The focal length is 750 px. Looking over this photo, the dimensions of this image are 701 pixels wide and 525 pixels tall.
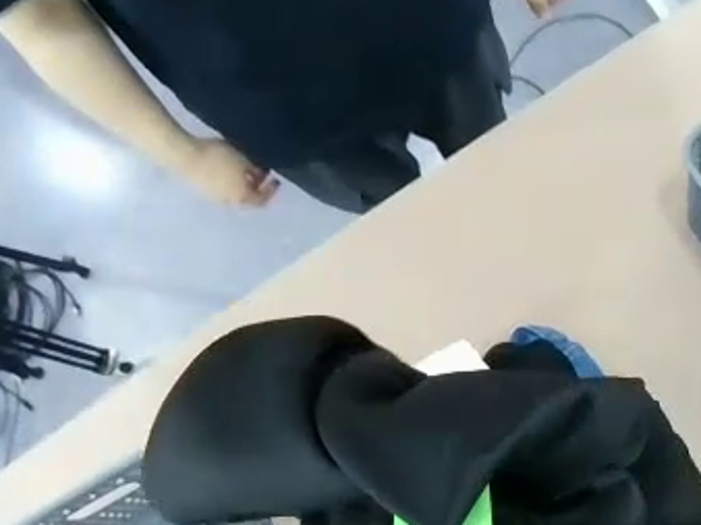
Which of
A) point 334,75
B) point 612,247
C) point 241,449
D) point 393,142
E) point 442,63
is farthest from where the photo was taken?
point 393,142

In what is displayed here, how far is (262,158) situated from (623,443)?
26.56 inches

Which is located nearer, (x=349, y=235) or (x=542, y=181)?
(x=542, y=181)

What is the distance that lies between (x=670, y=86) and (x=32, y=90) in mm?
2042

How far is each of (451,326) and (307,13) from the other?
29.2 centimetres

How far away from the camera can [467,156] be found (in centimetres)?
65.4

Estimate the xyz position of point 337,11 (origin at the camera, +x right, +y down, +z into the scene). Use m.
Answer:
(-0.014, -0.217, 0.625)

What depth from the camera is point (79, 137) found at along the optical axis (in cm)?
201.6

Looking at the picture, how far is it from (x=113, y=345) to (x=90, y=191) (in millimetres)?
439

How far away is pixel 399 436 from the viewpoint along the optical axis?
134 millimetres

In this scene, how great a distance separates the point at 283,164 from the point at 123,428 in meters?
0.32

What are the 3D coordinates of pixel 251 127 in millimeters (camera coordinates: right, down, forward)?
(-99, -133, 734)

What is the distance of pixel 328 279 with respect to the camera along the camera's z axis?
2.203ft

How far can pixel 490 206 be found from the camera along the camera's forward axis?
63.6cm

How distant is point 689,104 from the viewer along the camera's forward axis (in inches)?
23.46

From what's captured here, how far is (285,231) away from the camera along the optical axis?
1704mm

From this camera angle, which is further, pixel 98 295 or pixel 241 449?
pixel 98 295

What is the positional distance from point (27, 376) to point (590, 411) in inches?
75.50

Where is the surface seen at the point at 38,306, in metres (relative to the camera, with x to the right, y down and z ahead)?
(-0.844, 0.114, 1.906)

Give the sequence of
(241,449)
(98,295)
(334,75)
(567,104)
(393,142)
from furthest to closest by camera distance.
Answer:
(98,295)
(393,142)
(334,75)
(567,104)
(241,449)

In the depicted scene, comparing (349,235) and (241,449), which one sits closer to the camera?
(241,449)

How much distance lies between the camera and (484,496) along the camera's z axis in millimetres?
127

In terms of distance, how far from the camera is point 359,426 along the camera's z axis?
139 mm
